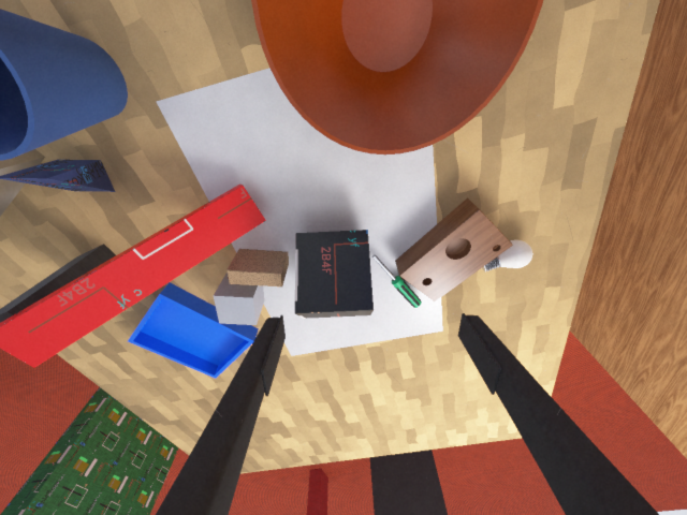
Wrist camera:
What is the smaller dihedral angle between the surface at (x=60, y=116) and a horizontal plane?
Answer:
83 deg
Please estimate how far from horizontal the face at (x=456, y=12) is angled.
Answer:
42 deg
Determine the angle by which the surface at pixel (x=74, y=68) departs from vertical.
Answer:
7 deg
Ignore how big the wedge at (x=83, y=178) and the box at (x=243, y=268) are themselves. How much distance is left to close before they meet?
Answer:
0.130 m
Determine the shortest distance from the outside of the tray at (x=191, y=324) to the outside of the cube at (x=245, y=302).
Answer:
0.026 m
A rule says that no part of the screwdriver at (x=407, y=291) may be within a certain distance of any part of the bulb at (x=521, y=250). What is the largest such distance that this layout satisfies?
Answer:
0.081 m
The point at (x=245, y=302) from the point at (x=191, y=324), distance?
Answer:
0.129 m
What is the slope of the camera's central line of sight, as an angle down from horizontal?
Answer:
57 deg
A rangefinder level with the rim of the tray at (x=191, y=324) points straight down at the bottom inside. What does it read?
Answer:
0.017 m
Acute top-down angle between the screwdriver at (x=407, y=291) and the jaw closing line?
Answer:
52 deg
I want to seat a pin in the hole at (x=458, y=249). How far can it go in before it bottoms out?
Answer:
0.009 m
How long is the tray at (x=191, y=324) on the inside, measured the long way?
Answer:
0.118 m
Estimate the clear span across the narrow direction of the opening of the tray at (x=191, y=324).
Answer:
0.100 m
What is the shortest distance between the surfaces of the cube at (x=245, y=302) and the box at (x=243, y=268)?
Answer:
0.018 m
